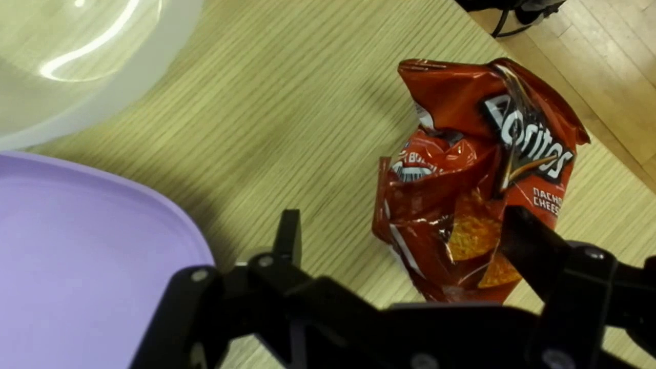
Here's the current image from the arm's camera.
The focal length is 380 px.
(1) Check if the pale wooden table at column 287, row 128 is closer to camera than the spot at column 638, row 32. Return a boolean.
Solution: True
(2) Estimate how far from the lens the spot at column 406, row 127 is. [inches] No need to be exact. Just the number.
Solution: 9
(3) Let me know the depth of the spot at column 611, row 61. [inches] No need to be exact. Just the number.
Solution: 40
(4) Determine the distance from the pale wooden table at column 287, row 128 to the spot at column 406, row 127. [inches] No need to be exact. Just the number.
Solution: 3
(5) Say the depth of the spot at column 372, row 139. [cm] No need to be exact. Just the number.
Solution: 24
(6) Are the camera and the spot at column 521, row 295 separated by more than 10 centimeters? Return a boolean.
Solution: True
